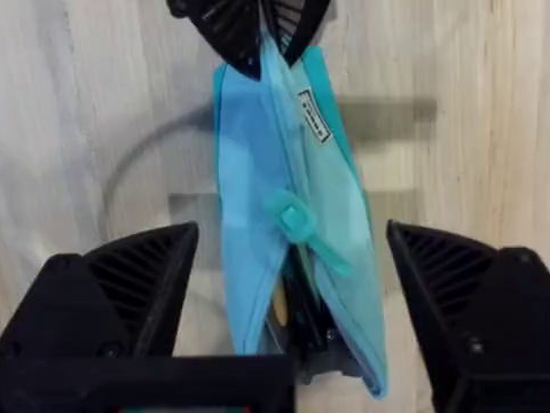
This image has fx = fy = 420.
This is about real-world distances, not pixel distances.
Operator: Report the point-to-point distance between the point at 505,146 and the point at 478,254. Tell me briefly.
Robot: 19.6 centimetres or so.
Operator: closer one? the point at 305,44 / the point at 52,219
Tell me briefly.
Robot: The point at 305,44, it seems.
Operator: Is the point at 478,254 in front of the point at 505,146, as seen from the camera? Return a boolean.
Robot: true
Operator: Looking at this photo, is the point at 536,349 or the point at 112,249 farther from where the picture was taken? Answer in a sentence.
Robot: The point at 112,249 is deeper.
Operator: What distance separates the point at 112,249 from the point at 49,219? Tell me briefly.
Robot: Approximately 19.1 centimetres.
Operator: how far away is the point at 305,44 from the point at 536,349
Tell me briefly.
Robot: Around 17.3 centimetres.
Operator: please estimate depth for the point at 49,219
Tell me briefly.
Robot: 31.3 centimetres, roughly.
